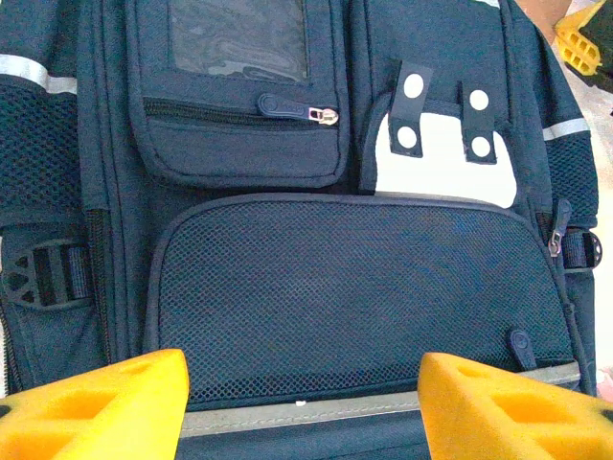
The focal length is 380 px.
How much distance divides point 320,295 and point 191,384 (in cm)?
7.2

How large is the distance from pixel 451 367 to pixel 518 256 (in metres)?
0.192

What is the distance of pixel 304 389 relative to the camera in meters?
0.174

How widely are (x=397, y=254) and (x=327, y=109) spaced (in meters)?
0.094

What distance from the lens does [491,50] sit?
27.1 cm

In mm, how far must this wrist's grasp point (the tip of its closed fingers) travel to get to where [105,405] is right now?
45

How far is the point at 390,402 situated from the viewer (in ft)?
0.579

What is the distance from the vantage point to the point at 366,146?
0.735 feet

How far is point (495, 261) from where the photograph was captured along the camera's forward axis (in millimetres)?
234

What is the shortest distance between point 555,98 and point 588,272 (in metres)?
0.136

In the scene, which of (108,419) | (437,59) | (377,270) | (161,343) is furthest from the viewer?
(437,59)

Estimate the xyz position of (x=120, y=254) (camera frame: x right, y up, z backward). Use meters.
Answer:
(-0.084, -0.010, -0.174)

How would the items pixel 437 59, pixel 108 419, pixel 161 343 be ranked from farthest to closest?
1. pixel 437 59
2. pixel 161 343
3. pixel 108 419

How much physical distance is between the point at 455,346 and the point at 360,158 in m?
0.118

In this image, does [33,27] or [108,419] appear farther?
[33,27]

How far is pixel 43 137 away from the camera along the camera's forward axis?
181 mm

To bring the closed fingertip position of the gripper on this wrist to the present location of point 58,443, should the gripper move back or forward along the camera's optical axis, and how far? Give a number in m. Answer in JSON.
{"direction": "back", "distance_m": 0.034}

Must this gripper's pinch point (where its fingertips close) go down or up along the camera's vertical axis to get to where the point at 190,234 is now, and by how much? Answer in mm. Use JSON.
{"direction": "up", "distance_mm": 34}

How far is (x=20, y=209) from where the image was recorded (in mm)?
168

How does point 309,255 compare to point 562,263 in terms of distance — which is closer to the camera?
point 309,255

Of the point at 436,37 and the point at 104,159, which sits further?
the point at 436,37

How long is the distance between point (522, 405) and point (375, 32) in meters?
0.226

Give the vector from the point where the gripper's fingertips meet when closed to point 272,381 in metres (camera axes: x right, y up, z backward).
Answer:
(-0.013, -0.033, -0.077)

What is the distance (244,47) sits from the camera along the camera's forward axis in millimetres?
209

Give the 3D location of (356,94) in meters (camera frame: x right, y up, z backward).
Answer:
(0.035, 0.085, -0.231)

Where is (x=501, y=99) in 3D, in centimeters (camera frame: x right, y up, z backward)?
(14.4, 9.6, -26.7)

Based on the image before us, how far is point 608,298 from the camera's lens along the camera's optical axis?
358mm
